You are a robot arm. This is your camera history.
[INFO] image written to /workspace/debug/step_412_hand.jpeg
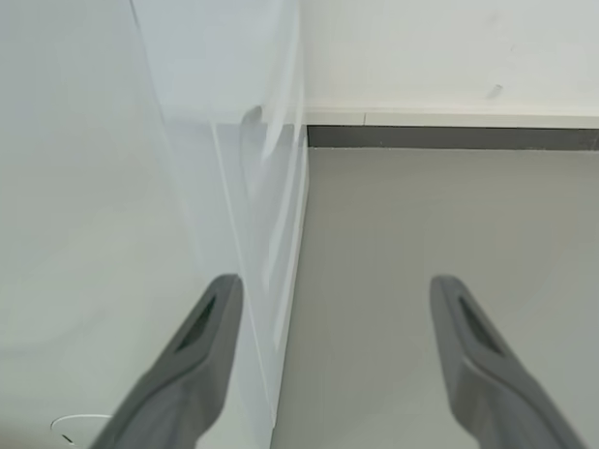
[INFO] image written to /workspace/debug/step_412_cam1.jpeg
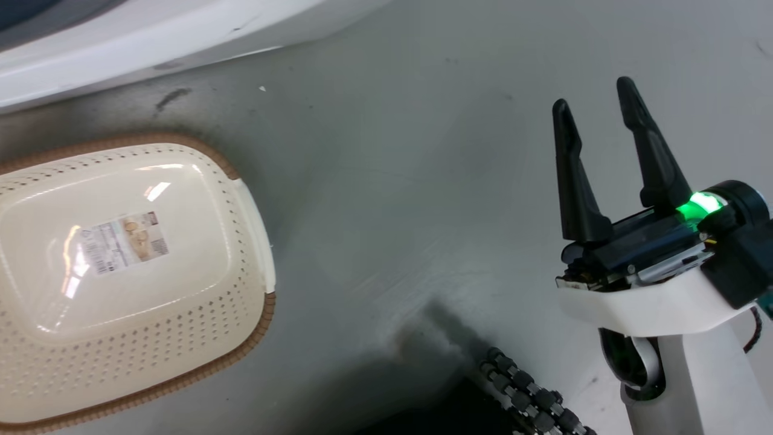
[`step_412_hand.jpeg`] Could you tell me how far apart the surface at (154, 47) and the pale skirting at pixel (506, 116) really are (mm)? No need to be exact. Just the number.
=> 741
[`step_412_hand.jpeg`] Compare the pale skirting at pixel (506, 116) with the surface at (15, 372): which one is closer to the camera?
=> surface at (15, 372)
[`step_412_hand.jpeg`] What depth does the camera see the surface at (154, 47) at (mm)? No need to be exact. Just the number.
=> 181
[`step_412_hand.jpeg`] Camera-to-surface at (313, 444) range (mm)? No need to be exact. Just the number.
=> 475
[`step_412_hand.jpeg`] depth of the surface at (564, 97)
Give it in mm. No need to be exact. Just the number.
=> 774
